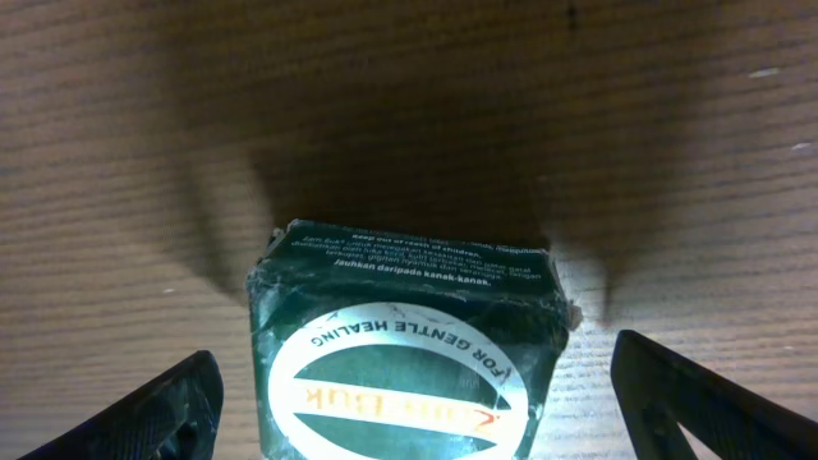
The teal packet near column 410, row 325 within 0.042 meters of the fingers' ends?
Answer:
Yes
